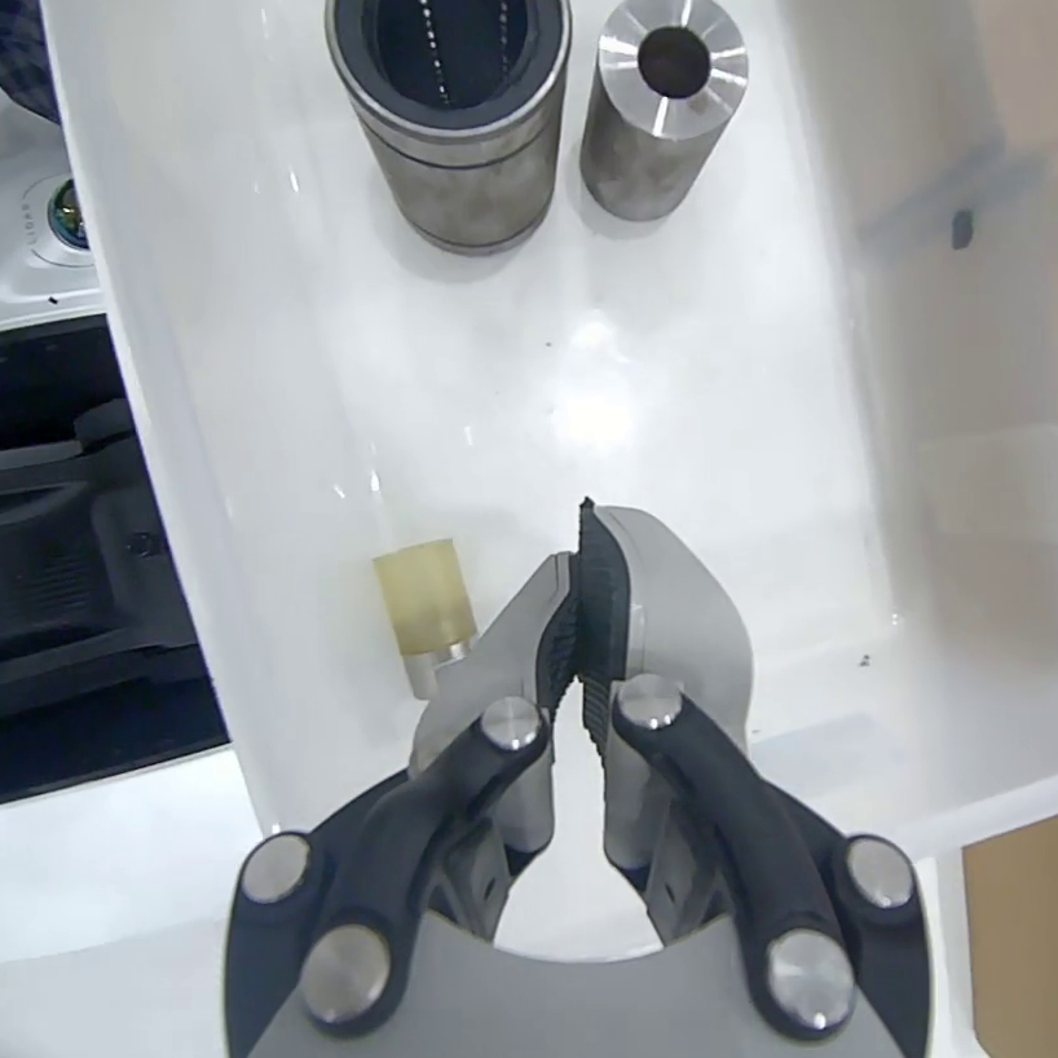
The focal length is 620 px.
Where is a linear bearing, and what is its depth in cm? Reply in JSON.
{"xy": [449, 84], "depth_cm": 16.0}
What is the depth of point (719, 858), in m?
0.071
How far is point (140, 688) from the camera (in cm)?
53.1
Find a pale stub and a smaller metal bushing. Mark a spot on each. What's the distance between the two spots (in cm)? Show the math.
Pale stub: pixel (423, 607), depth: about 19.9 cm
Smaller metal bushing: pixel (666, 105), depth: about 15.0 cm
Gap in the image plane: about 14.9 cm
Depth gap = 19.9 - 15.0 = 4.9 cm
Total distance = sqrt(gap in the image plane^2 + depth gap^2) = sqrt(14.9^2 + 4.9^2) = 15.7 cm
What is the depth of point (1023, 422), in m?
0.155
